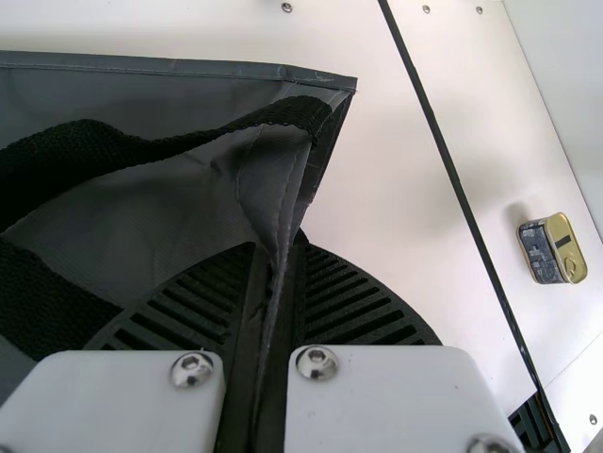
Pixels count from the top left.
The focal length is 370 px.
1. Estimate the tin's real width, not how big it looks in the image. A rough figure will do.
70 mm
2. Work out how far the tin is from the camera's viewpoint. A rough figure will do.
507 mm
3. camera to the black strap located at (51,165) distance pls
A rough figure will do.
233 mm
